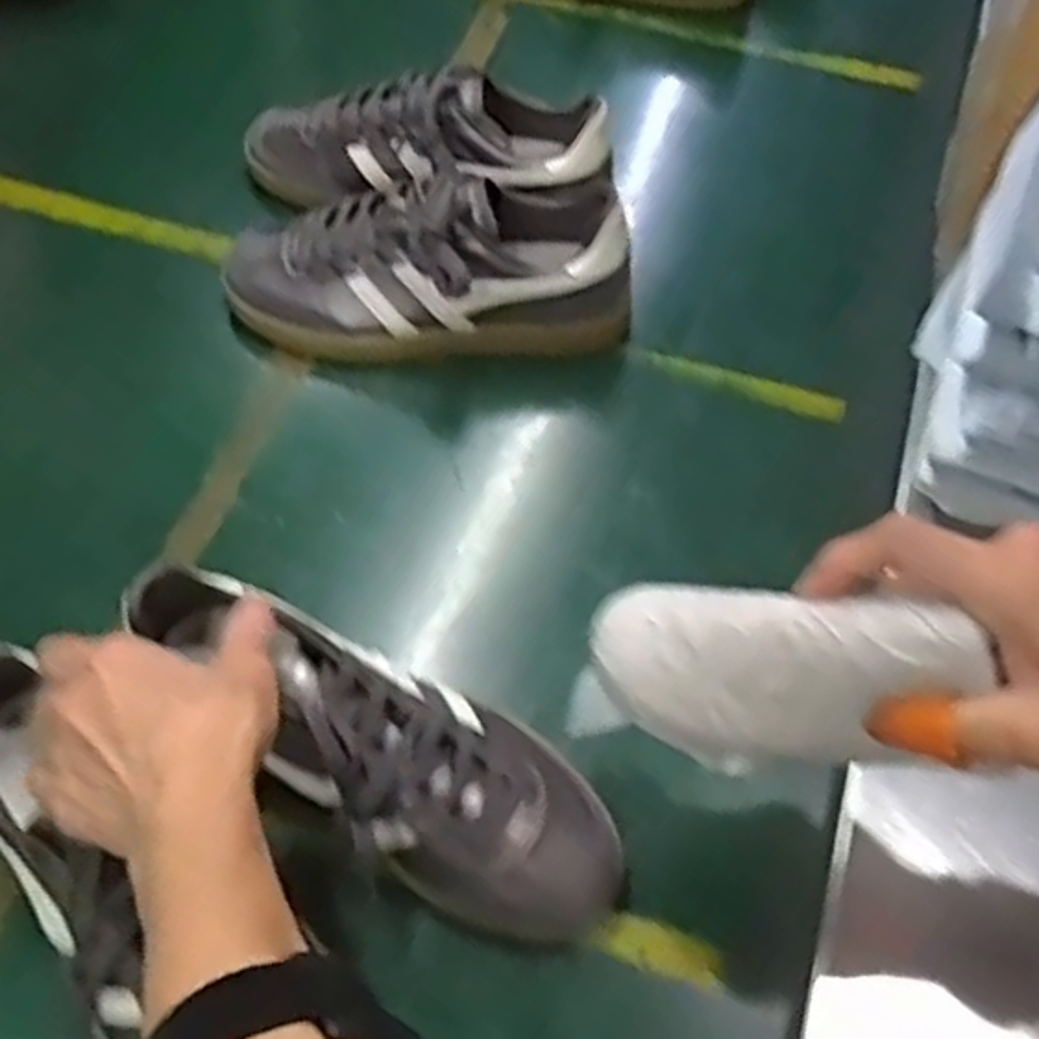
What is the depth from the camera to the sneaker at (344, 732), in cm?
52.3
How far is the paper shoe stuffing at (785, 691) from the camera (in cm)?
40.8
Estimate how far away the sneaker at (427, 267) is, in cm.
68.5
